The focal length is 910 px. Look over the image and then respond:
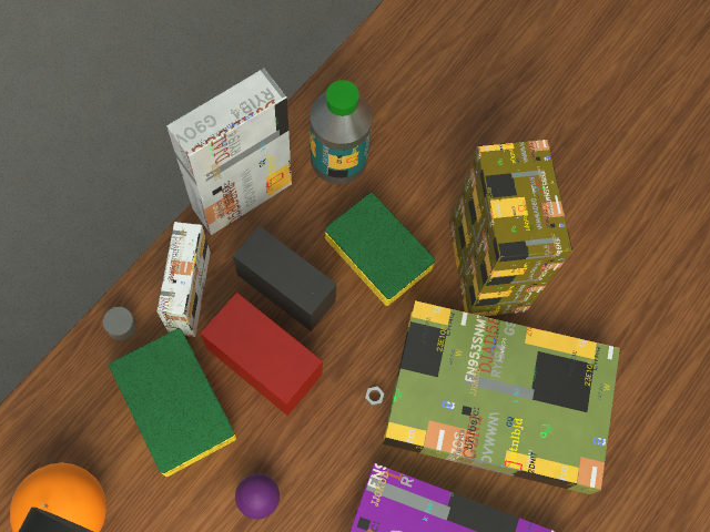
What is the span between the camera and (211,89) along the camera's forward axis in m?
1.788

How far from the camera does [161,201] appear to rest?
1701 millimetres

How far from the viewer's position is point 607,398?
834 millimetres

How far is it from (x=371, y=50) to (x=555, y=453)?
468 mm

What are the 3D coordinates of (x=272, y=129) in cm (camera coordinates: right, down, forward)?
(-7.3, -12.1, 79.8)

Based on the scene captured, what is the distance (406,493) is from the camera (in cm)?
80.3

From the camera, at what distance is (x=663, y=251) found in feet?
3.029

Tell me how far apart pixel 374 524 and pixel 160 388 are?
8.97 inches

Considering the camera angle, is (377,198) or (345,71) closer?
(377,198)

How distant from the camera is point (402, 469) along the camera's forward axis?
83.8cm

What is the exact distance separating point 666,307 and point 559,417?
0.172 meters

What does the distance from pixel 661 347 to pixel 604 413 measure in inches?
4.26

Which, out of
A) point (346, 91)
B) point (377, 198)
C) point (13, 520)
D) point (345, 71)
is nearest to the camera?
point (13, 520)

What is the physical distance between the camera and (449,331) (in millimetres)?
849

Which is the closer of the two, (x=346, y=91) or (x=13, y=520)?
(x=13, y=520)

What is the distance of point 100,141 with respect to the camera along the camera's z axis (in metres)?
1.739

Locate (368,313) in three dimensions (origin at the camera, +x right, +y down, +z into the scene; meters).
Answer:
(0.013, 0.046, 0.888)
